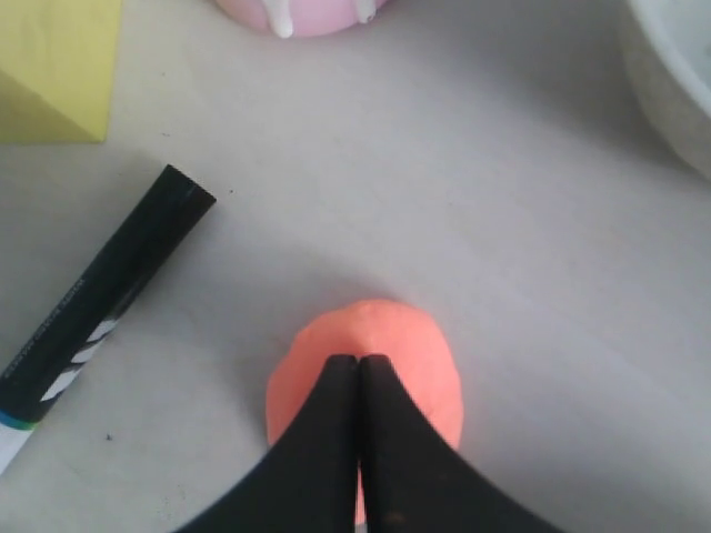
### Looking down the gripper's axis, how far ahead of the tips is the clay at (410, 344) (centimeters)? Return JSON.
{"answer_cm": 1.2}

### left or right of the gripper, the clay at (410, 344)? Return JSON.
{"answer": "right"}

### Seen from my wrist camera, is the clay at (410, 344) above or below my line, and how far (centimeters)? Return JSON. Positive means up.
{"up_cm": 0.7}

